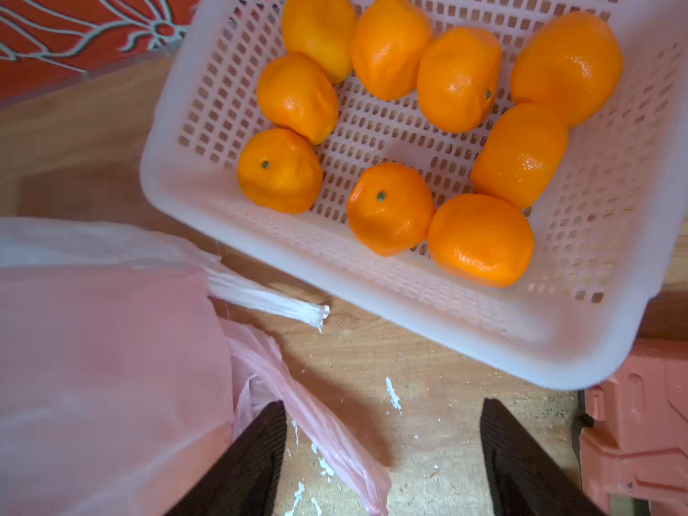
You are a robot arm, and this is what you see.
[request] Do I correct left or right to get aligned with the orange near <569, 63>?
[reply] right
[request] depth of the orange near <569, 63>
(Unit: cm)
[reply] 20.3
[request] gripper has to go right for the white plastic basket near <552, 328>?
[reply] yes
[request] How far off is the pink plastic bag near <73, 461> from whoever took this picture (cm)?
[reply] 15.9
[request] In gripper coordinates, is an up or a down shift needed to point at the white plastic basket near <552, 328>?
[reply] down
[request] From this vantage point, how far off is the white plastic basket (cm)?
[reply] 18.2
